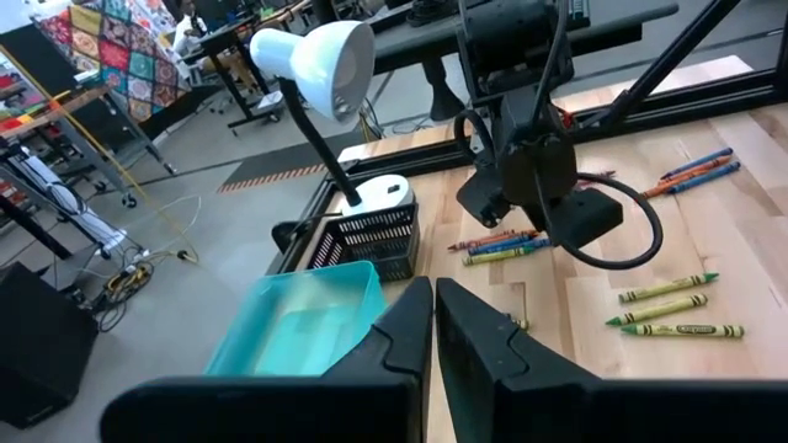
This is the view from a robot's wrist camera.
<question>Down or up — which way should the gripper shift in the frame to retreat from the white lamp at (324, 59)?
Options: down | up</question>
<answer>down</answer>
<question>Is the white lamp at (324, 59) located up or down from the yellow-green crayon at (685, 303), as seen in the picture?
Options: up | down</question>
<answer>up</answer>
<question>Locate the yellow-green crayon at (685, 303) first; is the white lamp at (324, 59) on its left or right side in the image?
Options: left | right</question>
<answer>left</answer>
